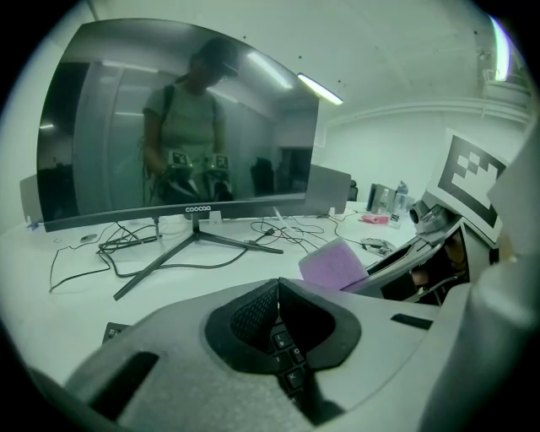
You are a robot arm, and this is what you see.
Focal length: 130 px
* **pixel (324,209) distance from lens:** 642 mm
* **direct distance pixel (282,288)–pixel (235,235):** 285 mm
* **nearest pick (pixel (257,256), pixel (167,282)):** pixel (167,282)
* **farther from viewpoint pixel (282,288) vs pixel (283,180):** pixel (283,180)
